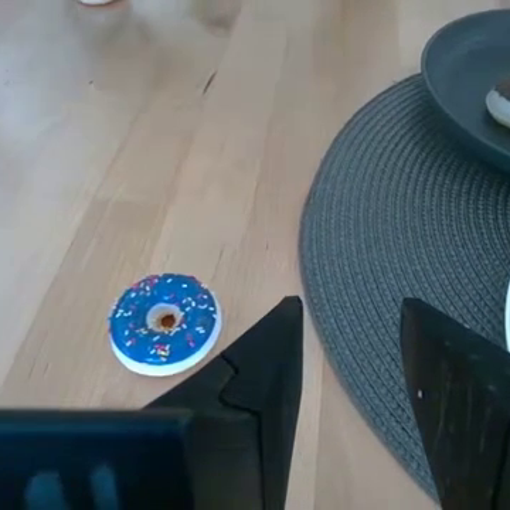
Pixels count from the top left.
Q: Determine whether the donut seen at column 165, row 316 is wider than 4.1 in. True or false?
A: False
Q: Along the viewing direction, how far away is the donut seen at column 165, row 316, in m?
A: 0.203 m
